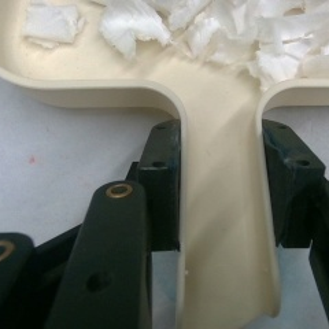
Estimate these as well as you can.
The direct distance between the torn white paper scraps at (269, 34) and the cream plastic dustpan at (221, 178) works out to 5.4 cm.
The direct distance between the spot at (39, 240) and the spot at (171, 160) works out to 6.8 cm.
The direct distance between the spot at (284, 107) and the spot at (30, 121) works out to 10.1 cm.
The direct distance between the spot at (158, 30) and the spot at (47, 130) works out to 5.9 cm.
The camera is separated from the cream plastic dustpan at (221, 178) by 9.8 cm.
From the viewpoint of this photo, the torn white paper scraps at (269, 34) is 10.1 cm away.
